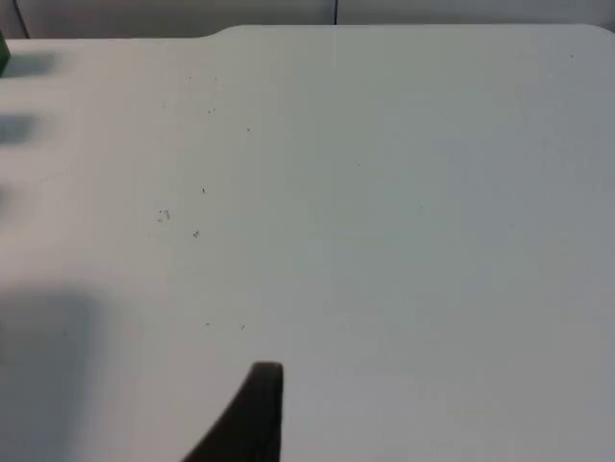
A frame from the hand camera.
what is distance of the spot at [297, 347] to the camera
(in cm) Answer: Approximately 43.9 centimeters.
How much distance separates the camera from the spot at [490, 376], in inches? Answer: Approximately 16.8 inches.
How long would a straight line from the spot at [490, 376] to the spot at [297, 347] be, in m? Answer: Approximately 0.141 meters.
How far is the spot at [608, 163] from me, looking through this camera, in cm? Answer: Approximately 58.3 centimeters.
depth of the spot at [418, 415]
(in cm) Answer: Approximately 40.5 centimeters.
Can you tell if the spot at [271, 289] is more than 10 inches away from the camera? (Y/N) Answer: Y.
